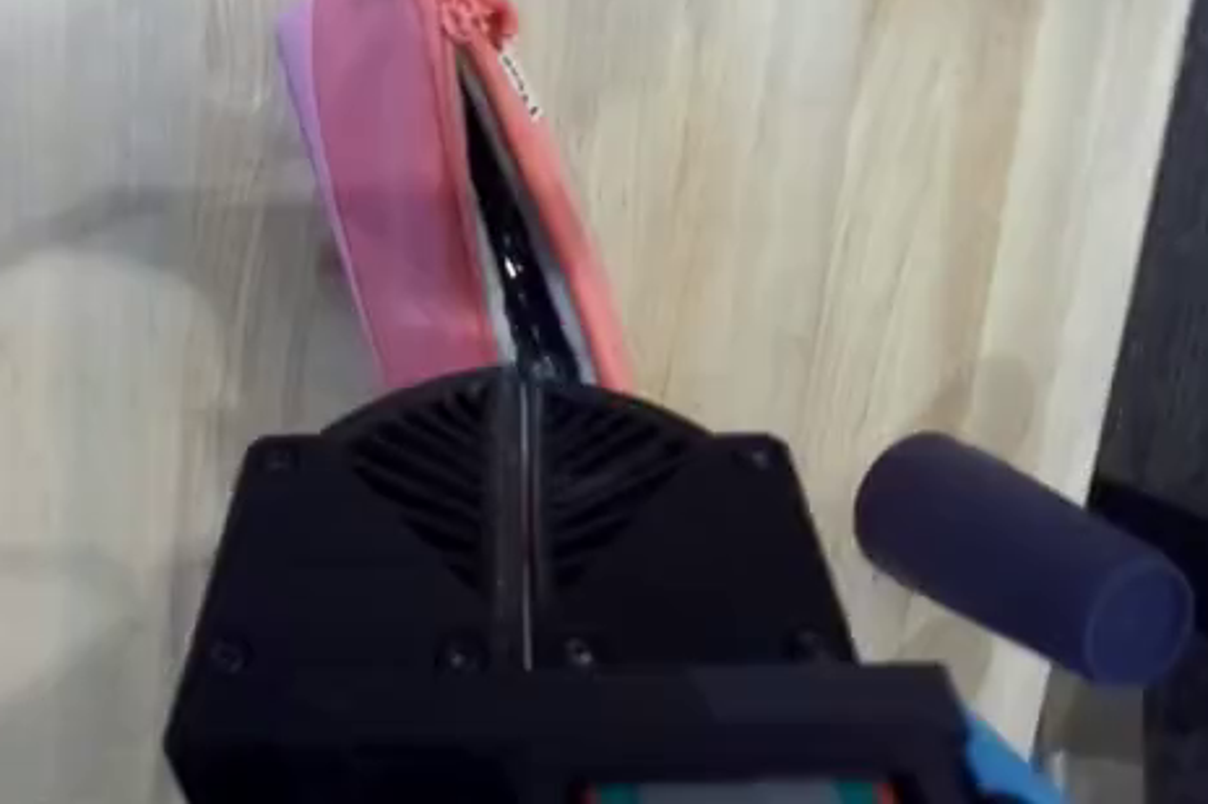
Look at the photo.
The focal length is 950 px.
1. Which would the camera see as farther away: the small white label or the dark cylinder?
the dark cylinder
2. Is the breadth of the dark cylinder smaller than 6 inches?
yes
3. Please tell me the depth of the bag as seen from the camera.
11.6 inches
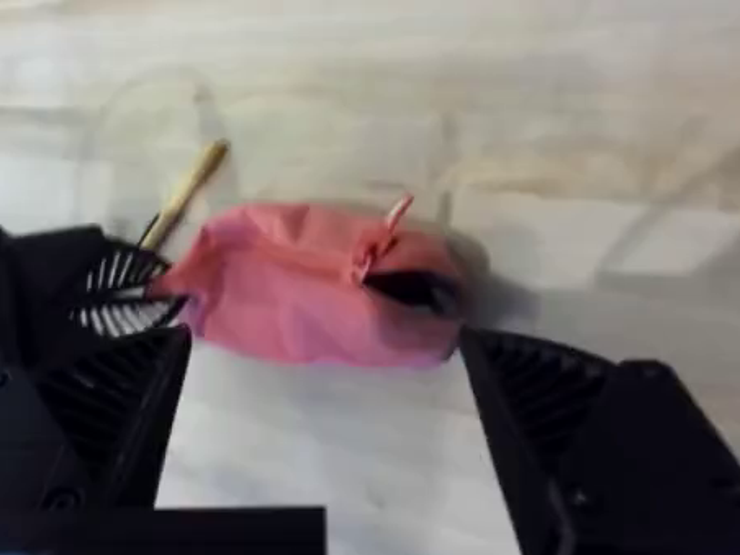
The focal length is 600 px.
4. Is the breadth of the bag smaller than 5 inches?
yes
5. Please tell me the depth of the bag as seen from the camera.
13.1 inches
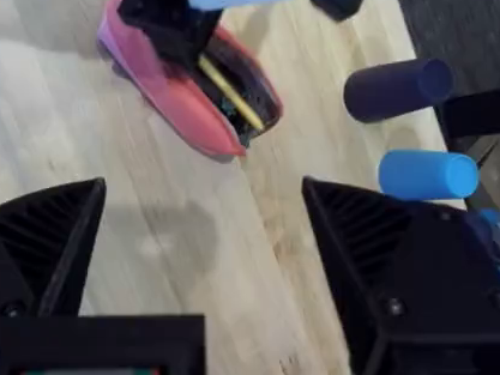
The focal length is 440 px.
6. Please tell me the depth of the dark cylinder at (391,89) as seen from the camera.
20.7 inches
